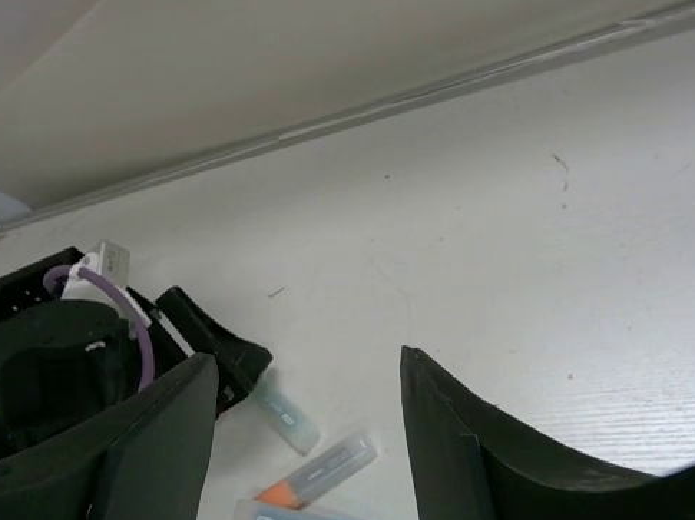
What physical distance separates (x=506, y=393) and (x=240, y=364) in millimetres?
203

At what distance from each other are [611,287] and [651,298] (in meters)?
0.028

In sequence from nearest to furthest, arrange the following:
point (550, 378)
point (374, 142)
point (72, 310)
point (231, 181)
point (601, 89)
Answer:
point (72, 310) < point (550, 378) < point (601, 89) < point (374, 142) < point (231, 181)

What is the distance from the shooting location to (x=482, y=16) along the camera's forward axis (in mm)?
585

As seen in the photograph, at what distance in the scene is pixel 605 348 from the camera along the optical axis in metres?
0.410

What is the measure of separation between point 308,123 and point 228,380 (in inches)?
15.08

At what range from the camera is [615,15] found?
1.940 feet

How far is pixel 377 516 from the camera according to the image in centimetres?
40.5

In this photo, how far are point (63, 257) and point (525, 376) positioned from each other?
1.346 feet

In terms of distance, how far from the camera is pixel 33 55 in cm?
63.4

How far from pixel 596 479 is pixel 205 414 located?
92mm

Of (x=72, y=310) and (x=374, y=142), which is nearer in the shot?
(x=72, y=310)

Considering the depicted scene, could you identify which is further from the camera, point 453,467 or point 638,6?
point 638,6

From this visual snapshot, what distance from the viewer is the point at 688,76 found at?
510 mm

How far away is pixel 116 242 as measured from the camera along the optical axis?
710 mm

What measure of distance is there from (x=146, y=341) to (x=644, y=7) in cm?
56.8

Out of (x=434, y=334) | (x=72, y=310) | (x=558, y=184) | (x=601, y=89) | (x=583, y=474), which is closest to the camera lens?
(x=583, y=474)

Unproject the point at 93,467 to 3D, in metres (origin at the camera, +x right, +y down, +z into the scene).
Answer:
(-0.034, 0.028, 0.074)

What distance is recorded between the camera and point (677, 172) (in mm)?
463

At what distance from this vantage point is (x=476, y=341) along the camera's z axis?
450mm

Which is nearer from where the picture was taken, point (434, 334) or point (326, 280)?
point (434, 334)

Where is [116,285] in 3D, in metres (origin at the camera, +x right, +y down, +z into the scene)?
(-0.164, 0.018, 0.397)

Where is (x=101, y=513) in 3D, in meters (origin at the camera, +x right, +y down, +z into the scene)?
(-0.032, 0.033, 0.071)
